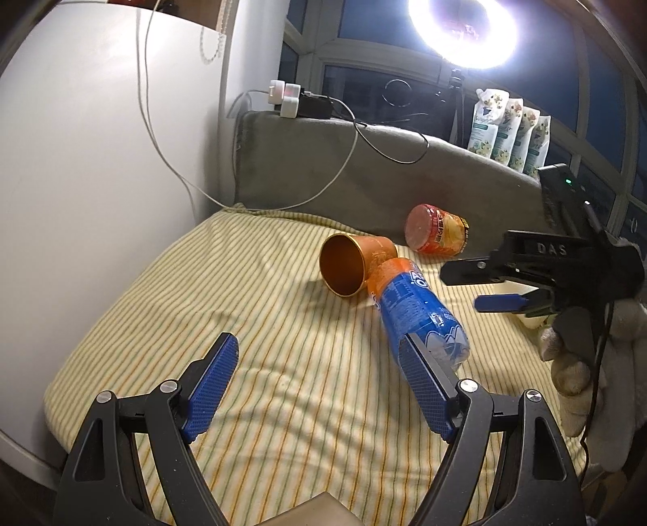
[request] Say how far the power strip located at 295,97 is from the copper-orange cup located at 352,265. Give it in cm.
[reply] Approximately 34.4 cm.
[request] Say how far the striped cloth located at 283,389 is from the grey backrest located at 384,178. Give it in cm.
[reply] Approximately 38.7 cm.
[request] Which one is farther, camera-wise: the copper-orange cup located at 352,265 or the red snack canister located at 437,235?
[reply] The red snack canister.
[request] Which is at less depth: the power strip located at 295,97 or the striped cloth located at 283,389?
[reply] The striped cloth.
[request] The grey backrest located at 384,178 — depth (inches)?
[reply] Approximately 16.7 in.
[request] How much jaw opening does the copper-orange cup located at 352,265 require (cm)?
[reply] Approximately 8.3 cm.
